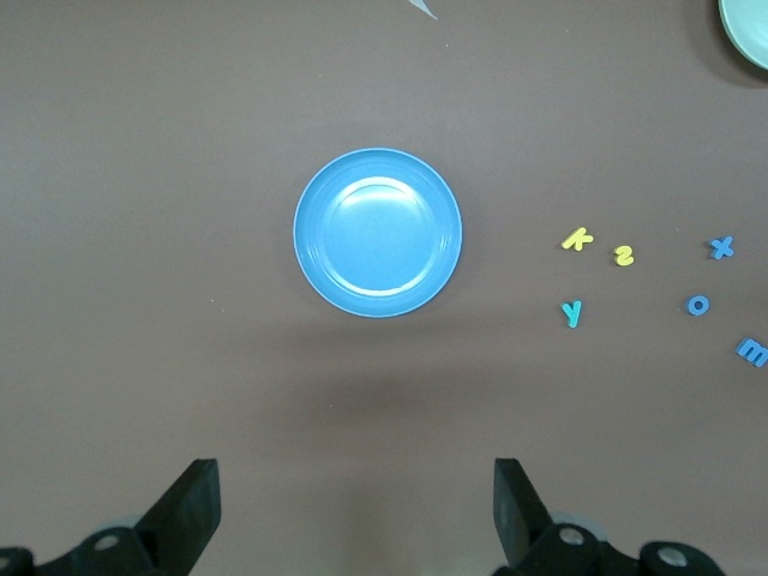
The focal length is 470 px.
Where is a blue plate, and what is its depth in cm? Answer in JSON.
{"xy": [377, 225], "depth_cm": 56.1}
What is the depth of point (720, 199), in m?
0.556
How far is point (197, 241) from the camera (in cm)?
57.3
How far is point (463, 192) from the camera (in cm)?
56.0
